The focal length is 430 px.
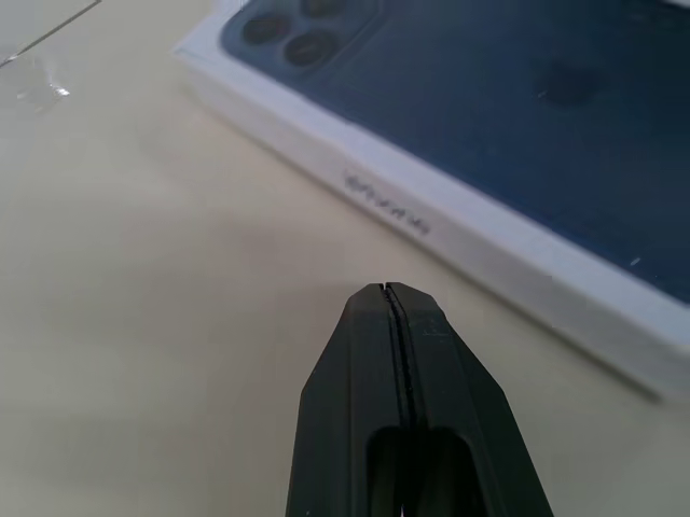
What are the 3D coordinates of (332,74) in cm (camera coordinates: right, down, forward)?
(-0.3, -4.9, 11.1)

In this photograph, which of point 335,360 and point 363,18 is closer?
point 335,360

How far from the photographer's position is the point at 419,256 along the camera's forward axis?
0.374ft

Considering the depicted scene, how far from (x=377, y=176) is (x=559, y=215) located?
4.0 cm

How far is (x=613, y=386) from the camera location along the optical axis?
0.100 metres

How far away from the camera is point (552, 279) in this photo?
8.5cm

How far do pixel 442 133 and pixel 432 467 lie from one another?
0.236 ft

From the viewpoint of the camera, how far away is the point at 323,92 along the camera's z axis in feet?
0.358

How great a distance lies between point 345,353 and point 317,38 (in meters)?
0.090

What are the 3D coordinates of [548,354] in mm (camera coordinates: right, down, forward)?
(49, 23, 103)

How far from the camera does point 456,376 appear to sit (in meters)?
0.064

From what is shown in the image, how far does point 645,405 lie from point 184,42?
154 millimetres

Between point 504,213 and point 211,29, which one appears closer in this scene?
point 504,213

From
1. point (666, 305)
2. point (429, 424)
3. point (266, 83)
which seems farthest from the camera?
point (266, 83)

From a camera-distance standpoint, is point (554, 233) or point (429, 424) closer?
point (429, 424)

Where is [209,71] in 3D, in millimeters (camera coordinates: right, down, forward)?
(-38, -52, 117)

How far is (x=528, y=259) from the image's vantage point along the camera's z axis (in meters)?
0.085

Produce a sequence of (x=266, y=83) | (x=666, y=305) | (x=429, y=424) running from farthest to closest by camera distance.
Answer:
(x=266, y=83)
(x=666, y=305)
(x=429, y=424)

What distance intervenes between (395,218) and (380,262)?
0.044ft

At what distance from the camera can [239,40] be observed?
0.120 m

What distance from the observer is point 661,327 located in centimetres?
7.8

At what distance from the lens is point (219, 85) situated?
0.390 feet
